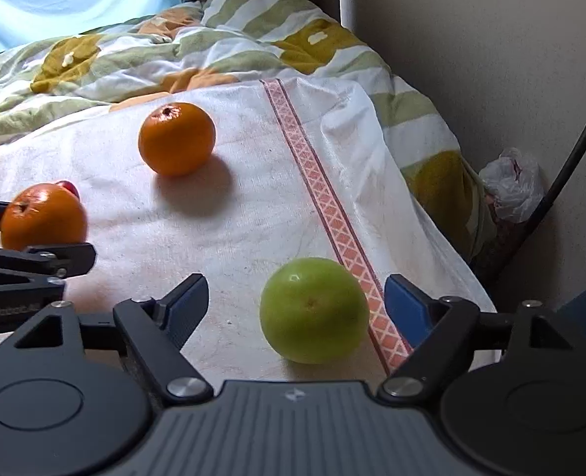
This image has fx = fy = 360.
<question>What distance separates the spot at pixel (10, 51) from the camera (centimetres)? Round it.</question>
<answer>89 centimeters</answer>
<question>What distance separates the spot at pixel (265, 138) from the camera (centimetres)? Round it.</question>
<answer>30 centimeters</answer>
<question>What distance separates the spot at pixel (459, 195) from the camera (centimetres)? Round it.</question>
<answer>53 centimeters</answer>
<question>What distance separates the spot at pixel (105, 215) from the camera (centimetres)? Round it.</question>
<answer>26 centimeters</answer>
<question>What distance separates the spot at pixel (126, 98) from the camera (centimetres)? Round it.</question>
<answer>72 centimeters</answer>
